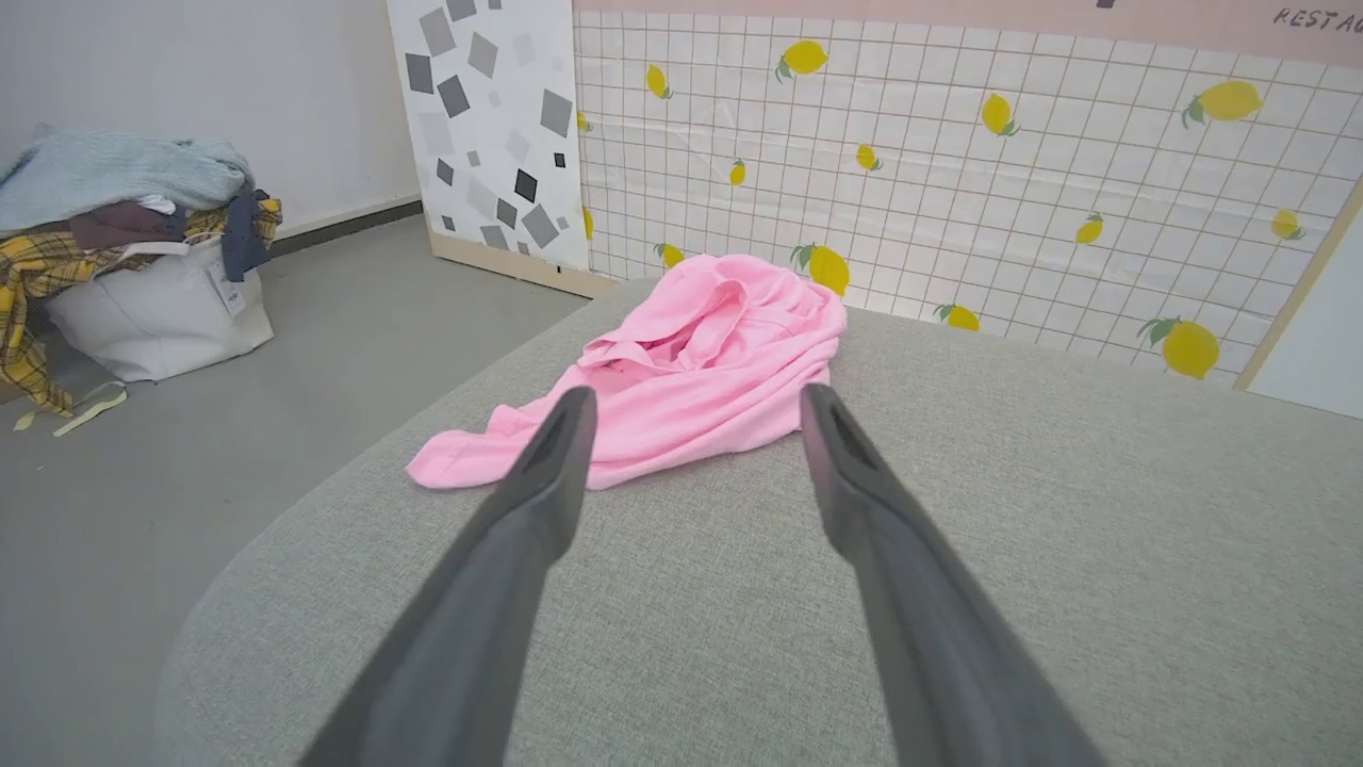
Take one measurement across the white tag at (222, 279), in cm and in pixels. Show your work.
Real size ≈ 10.9 cm
Endpoints: (212, 261), (240, 311)
Size in pixels = √((240 - 212)² + (311 - 261)²) = 57 px
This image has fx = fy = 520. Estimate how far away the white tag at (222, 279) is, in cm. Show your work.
Depth = focal length · real size / size in pixels = 520 · 10.9 / 57 = 99.4 cm
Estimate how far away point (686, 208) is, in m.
1.066
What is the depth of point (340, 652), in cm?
22.6
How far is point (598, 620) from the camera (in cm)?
23.0
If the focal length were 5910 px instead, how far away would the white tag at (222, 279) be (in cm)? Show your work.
Depth = focal length · real size / size in pixels = 5910 · 10.9 / 57 = 1130.2 cm
